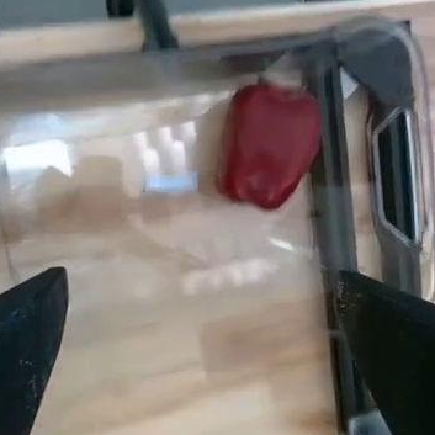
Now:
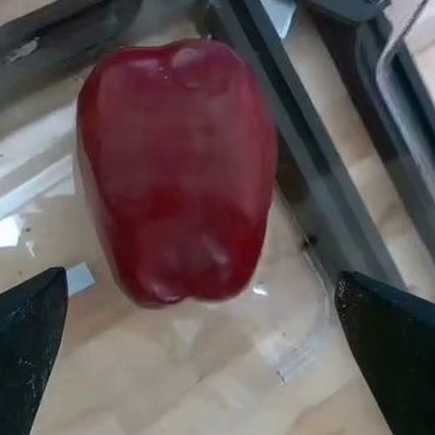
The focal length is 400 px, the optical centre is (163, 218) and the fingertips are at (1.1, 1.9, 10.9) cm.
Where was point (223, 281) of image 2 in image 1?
[269, 200]
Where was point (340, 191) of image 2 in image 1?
[341, 195]
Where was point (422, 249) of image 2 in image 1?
[376, 245]
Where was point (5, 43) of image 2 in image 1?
[209, 56]
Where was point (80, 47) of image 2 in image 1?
[241, 67]
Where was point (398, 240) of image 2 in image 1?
[364, 237]
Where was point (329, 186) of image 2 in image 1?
[337, 192]
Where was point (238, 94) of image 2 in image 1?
[309, 120]
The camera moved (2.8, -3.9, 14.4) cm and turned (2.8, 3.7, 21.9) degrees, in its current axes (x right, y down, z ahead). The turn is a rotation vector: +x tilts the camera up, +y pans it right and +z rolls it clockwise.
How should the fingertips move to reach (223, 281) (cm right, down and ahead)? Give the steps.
In image 1: (269, 200)
Lens distortion: small
Corrected for the turn = (269, 200) rotated by (-2.8, -3.7, -21.9) degrees = (232, 186)
Parallax in y = 186 - 281 = -95 px
Pixels from centre = 186 - 218 = -32 px
Depth = (focal length * move down - pixels from centre * move ahead) / parallax = (400 * (-3.9) - (-32) * 14.4) / (-95) = (-1560 - (-460.8)) / (-95) = -1099.2 / (-95) = 11.6 cm
Right of the camera = (x - centre x) * depth / focal length = (223 - 163) * 11.6 / 400 = 1.7 cm
Down from the camera = (y - centre y) * depth / focal length = (281 - 218) * 11.6 / 400 = 1.8 cm
Offset = (right, down, depth) - fingertips = (1.7, 1.8, 11.6) - (1.1, 1.9, 10.9) = (0.6, -0.1, 0.7) cm
If I closed now, would that point be between the fingertips? maybe
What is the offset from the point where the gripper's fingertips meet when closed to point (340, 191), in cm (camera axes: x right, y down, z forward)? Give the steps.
In image 1: (341, 195)
Lens distortion: small
Corrected for the turn = (341, 195) rotated by (-2.8, -3.7, -21.9) degrees = (294, 156)
Parallax in x = 294 - 340 = -46 px
Pixels from centre = 294 - 163 = 131 px
Depth = (focal length * move right - pixels from centre * move ahead) / parallax = (400 * 2.8 - 131 * 14.4) / (-46) = (1120 - 1886.4) / (-46) = -766.4 / (-46) = 16.7 cm
Right of the camera = (x - centre x) * depth / focal length = (340 - 163) * 16.7 / 400 = 7.4 cm
Down from the camera = (y - centre y) * depth / focal length = (191 - 218) * 16.7 / 400 = -1.1 cm
Offset = (right, down, depth) - fingertips = (7.4, -1.1, 16.7) - (1.1, 1.9, 10.9) = (6.3, -3.0, 5.8) cm
If I closed now, would that point be between the fingertips? no
